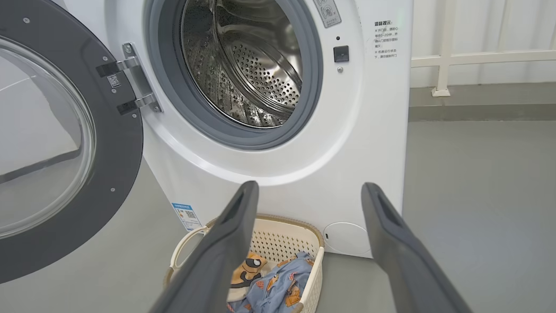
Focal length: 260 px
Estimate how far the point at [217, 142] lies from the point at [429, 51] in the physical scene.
99.9cm
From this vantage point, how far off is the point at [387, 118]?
37.1cm
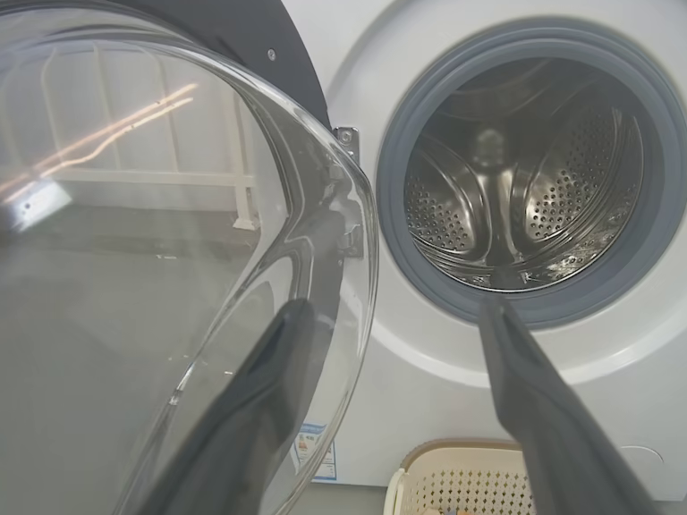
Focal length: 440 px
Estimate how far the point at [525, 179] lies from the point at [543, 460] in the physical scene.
44.2cm
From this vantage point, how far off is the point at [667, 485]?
57.0cm
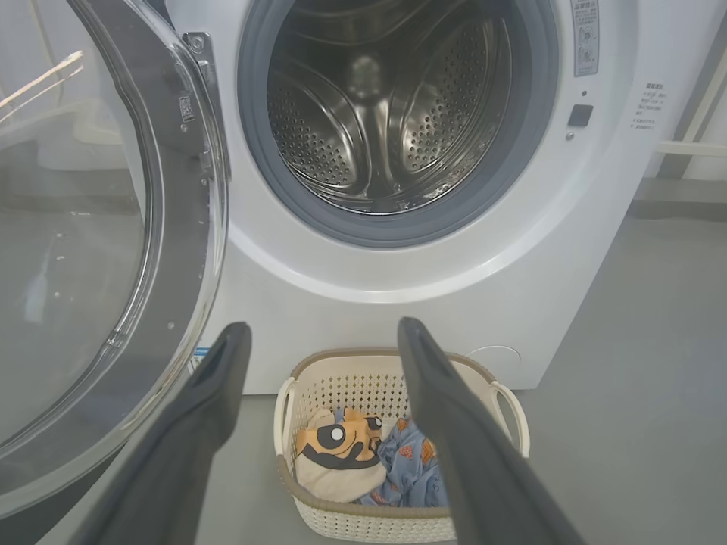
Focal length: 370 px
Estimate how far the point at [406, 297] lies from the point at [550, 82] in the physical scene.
29.4cm
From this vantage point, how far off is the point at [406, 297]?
52.4cm
